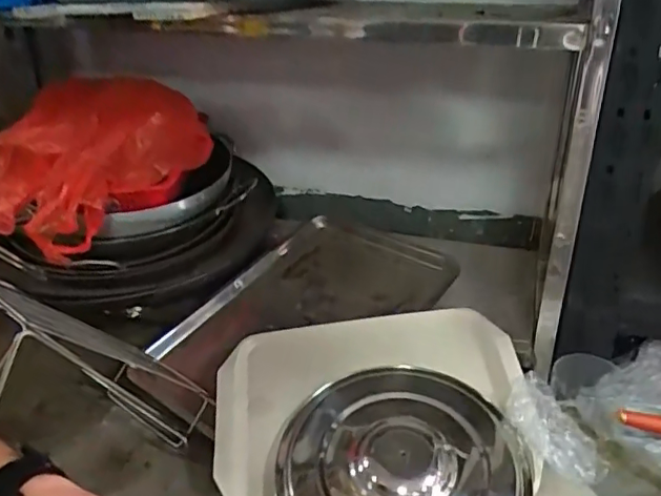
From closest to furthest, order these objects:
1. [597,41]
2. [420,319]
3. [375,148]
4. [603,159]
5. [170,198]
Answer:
[597,41] → [603,159] → [420,319] → [170,198] → [375,148]

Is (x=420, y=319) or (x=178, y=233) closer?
(x=420, y=319)

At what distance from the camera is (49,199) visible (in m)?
0.884

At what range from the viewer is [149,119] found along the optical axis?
98.0 cm

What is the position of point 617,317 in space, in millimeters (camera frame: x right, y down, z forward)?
(400, 98, 812)

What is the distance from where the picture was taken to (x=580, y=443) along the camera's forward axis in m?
0.726

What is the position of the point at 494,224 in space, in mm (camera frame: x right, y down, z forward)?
(364, -52, 1304)

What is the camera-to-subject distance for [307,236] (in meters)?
1.141

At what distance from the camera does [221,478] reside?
730 millimetres

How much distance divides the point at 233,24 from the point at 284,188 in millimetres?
602

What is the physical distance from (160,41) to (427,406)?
3.287 ft

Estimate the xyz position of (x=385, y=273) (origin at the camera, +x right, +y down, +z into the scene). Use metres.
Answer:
(0.098, 0.046, 1.056)

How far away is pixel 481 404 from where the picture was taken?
802 mm

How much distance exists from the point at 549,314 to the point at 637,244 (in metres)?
0.195

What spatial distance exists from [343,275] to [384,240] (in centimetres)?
10.2

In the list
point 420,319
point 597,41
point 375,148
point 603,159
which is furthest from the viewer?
point 375,148

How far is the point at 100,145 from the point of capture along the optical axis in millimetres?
980

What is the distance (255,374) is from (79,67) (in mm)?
886

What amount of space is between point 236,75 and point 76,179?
529mm

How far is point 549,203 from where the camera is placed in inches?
52.88

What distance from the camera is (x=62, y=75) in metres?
1.354

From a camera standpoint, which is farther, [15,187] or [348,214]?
[348,214]

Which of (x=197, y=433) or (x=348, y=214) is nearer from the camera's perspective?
(x=197, y=433)
